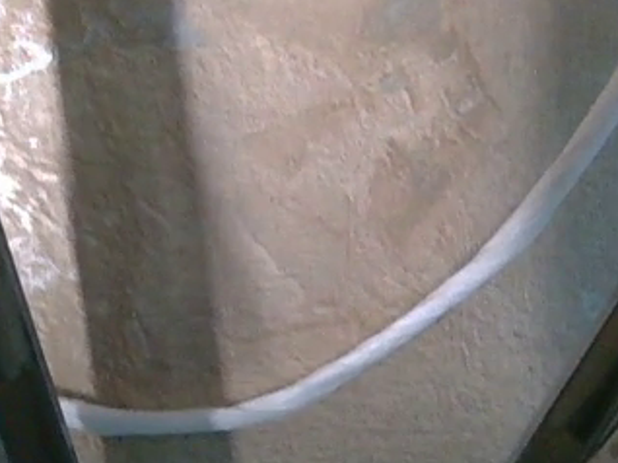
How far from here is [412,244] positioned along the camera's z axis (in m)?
0.093

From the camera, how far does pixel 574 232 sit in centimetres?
9.5

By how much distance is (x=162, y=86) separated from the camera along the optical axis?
0.086 m

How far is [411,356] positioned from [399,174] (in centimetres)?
2.3

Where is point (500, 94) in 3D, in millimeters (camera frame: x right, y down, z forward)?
(22, -16, 91)

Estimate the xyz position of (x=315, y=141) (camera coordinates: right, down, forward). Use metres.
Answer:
(0.001, -0.010, 0.089)

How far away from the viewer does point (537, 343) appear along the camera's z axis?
0.097m

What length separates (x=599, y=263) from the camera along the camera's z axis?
0.096m

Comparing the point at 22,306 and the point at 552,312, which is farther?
the point at 552,312

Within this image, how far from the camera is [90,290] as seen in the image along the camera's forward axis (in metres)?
0.089

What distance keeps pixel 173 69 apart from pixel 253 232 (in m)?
0.021

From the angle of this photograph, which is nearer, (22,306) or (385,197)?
(22,306)

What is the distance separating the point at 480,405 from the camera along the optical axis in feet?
0.320

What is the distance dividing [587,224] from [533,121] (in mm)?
15

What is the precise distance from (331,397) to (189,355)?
19 mm

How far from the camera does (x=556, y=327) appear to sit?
97 millimetres

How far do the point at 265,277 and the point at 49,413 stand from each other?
0.031 meters

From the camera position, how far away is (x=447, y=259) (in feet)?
0.307

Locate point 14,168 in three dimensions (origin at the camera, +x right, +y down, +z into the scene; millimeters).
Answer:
(-34, -7, 85)

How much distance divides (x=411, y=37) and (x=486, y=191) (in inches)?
0.79

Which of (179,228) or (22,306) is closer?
(22,306)
